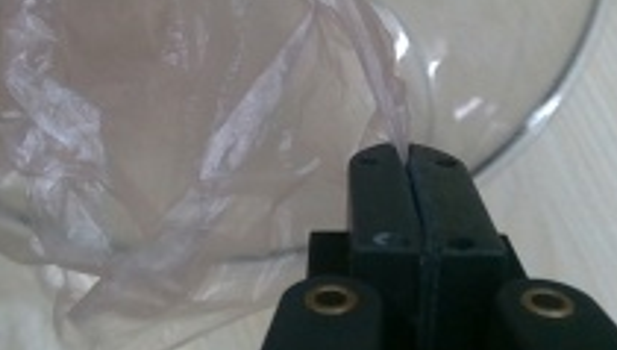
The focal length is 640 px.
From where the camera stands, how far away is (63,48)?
266 millimetres

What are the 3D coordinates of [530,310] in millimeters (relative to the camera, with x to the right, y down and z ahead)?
(25, 15, 71)

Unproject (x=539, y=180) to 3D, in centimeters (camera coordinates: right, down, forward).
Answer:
(10.1, 0.2, 27.5)

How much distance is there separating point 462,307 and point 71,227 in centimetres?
21.0

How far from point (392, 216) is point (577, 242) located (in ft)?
0.680

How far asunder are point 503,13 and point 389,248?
24.2cm

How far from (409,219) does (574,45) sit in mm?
237

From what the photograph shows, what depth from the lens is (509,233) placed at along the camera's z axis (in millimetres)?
270

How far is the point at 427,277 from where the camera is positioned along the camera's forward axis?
81 millimetres

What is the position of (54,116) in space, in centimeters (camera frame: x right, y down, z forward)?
(-10.3, -2.4, 26.2)

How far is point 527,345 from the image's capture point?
65 mm

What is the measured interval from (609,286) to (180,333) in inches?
7.00

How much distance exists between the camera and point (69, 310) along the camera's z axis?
0.259 metres

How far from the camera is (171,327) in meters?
0.255

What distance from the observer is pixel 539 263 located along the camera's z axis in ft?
0.878

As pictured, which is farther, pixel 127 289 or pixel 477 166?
pixel 477 166

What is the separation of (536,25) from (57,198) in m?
0.223

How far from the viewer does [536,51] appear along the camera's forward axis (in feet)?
0.947

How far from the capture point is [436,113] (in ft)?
0.930
